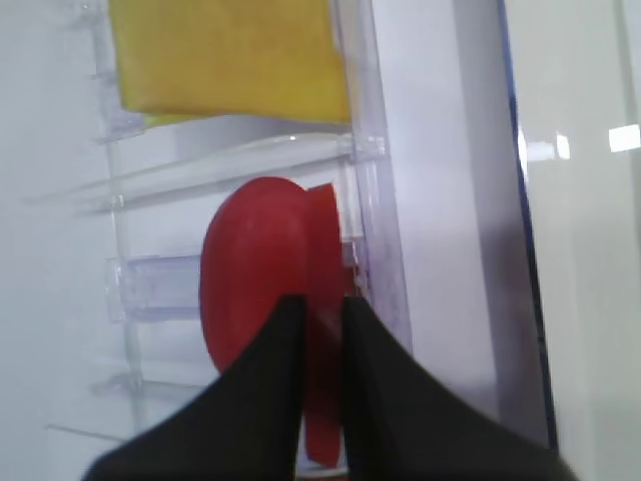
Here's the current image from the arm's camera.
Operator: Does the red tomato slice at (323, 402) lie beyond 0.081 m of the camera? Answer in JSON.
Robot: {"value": true}
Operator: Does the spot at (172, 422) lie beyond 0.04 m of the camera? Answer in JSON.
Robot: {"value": true}
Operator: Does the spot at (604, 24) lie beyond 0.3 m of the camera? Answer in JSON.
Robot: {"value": false}
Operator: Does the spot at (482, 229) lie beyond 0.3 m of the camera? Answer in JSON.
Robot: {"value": false}
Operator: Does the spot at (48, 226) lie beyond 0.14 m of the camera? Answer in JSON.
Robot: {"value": true}
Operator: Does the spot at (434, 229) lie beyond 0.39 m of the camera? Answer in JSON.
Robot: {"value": false}
